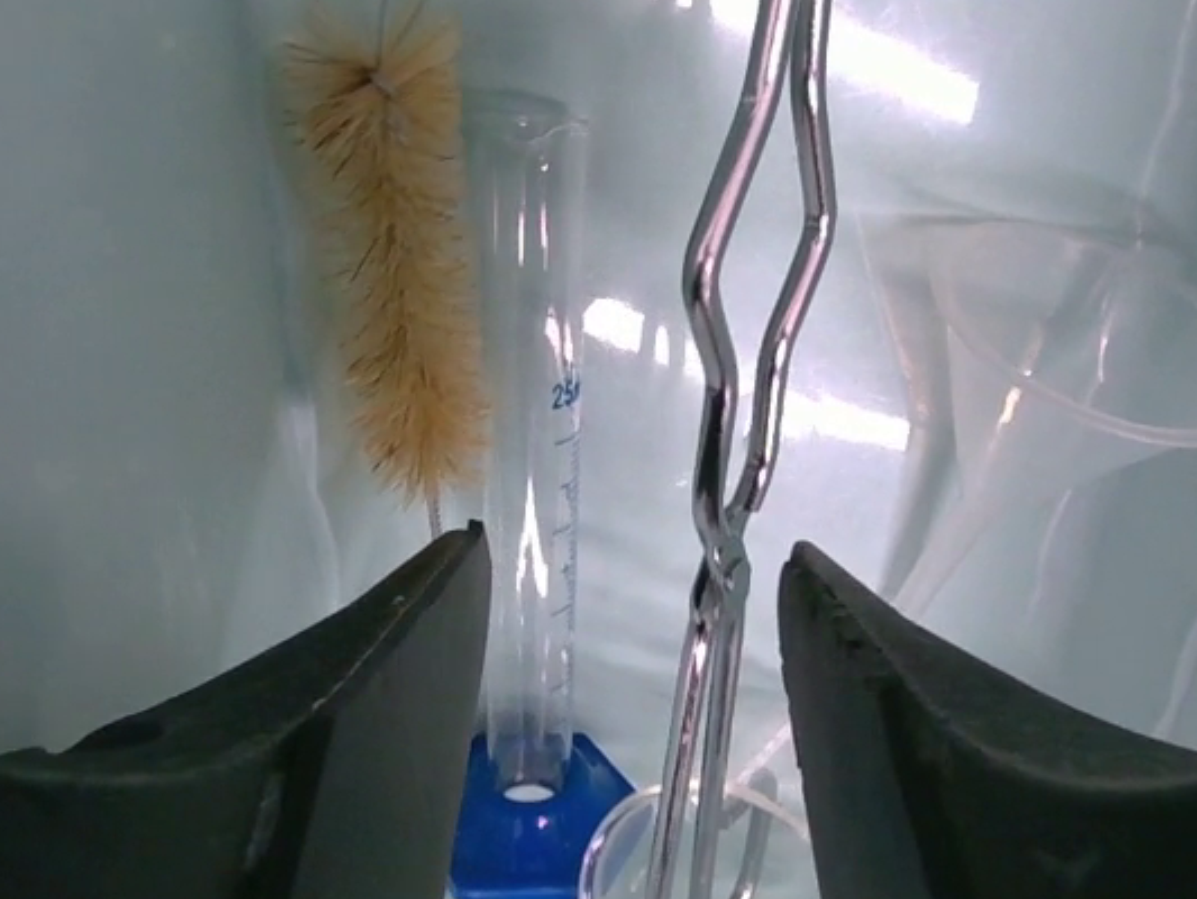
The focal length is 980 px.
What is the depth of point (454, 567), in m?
0.125
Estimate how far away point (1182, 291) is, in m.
0.197
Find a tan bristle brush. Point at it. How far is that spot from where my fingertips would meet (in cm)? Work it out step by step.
Where the fingertips would meet: at (627, 550), depth ≈ 14.9 cm
Tan bristle brush: at (371, 93), depth ≈ 14.0 cm
Forward = object depth − fingertip depth = 14.0 − 14.9 = -0.9 cm
Right of the fingertips ≈ -3.7 cm
Down from the fingertips ≈ -6.7 cm
Total distance = √(forward² + right² + down²) = √((-0.9)² + (-3.7)² + (-6.7)²) = 7.7 cm
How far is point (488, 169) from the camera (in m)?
0.186
